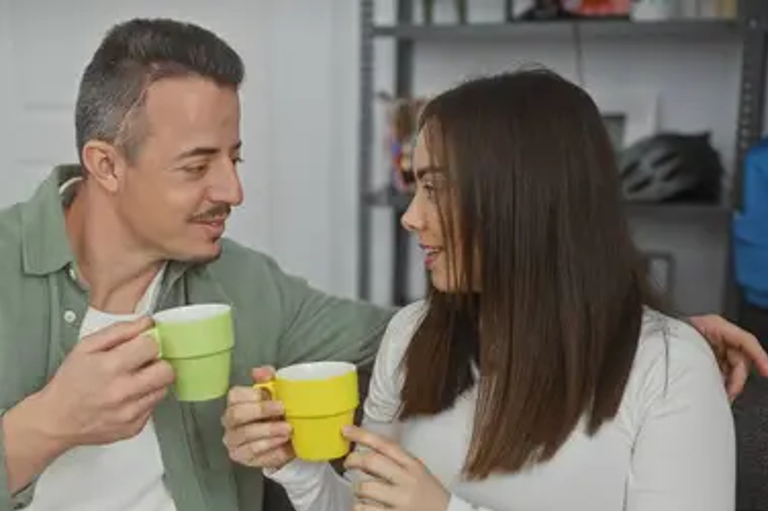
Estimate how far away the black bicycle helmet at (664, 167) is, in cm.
324.6
